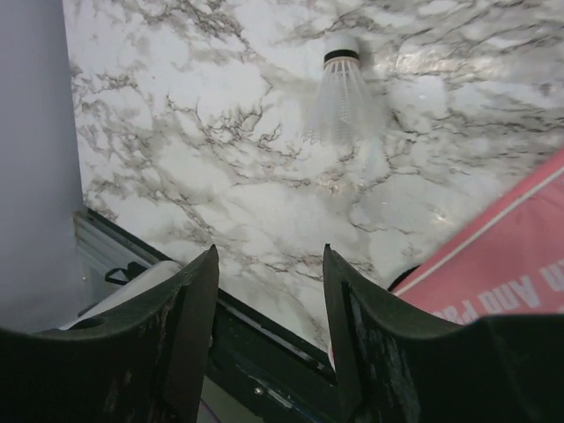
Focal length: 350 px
**farther from camera: the point at (471, 171) or the white shuttlecock @ (342, 101)?**
the white shuttlecock @ (342, 101)

**So how far away from us is the point at (193, 231) in this picture?**
17.5 inches

**Taking 14 inches as the threshold, is the point at (234, 346) beyond it from the camera? (yes/no)**
yes

**Verify: the point at (545, 76) has smaller depth from the camera than the point at (147, 324). (yes/no)**
no

**What depth would a depth sensor at the camera report for the point at (61, 351)?**
1.8 inches

**How far is the point at (31, 181) from where the picture was taken?**
22.5 inches

**How far is the white shuttlecock @ (342, 101) from the point at (234, 346)?**
13.2 inches

